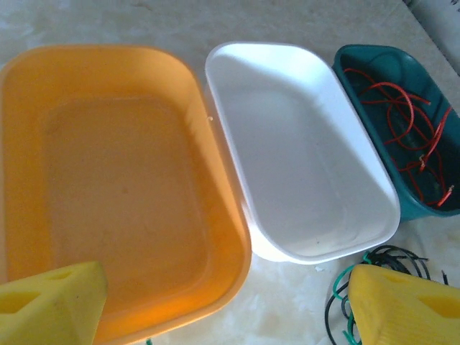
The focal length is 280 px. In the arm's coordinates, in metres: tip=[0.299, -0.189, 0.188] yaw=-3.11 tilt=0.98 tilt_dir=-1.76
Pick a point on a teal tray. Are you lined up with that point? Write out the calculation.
Teal tray: pixel (359, 60)
Where the gripper would land if it went straight down: (164, 305)
Gap right in the image ≈ 0.234 m
Gap up in the image ≈ 0.321 m
Image right, in the arm's axes = (cos(yaw), sin(yaw)) = (cos(-3.11), sin(-3.11)) = (-1.000, -0.032)
Image up, in the arm's axes = (-sin(yaw), cos(yaw)) = (0.032, -1.000)
Move = gap right × image right + gap up × image up = 0.234 × (-1.000, -0.032) + 0.321 × (0.032, -1.000) = (-0.224, -0.328) m
Target = tip + move = (0.299, -0.189) + (-0.224, -0.328) = (0.075, -0.517) m
Distance to move = √((-0.224)² + (-0.328)²) = 0.397 m
Lined up (within 0.02 m)? 0.397 ≥ 0.02, so no
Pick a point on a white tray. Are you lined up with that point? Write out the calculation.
White tray: pixel (230, 94)
Where the gripper would land if it went straight down: (164, 305)
Gap right in the image ≈ 0.055 m
Gap up in the image ≈ 0.244 m
Image right, in the arm's axes = (cos(yaw), sin(yaw)) = (cos(-3.11), sin(-3.11)) = (-1.000, -0.032)
Image up, in the arm's axes = (-sin(yaw), cos(yaw)) = (0.032, -1.000)
Move = gap right × image right + gap up × image up = 0.055 × (-1.000, -0.032) + 0.244 × (0.032, -1.000) = (-0.047, -0.246) m
Target = tip + move = (0.299, -0.189) + (-0.047, -0.246) = (0.252, -0.435) m
Distance to move = √((-0.047)² + (-0.246)²) = 0.250 m
Lined up (within 0.02 m)? 0.250 ≥ 0.02, so no
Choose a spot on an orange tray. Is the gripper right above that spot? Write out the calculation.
Orange tray: pixel (14, 144)
Where the gripper would land if it went straight down: (164, 305)
Gap right in the image ≈ -0.133 m
Gap up in the image ≈ 0.109 m
Image right, in the arm's axes = (cos(yaw), sin(yaw)) = (cos(-3.11), sin(-3.11)) = (-1.000, -0.032)
Image up, in the arm's axes = (-sin(yaw), cos(yaw)) = (0.032, -1.000)
Move = gap right × image right + gap up × image up = -0.133 × (-1.000, -0.032) + 0.109 × (0.032, -1.000) = (0.136, -0.105) m
Target = tip + move = (0.299, -0.189) + (0.136, -0.105) = (0.435, -0.294) m
Distance to move = √(0.136² + (-0.105)²) = 0.172 m
Lined up (within 0.02 m)? 0.172 ≥ 0.02, so no
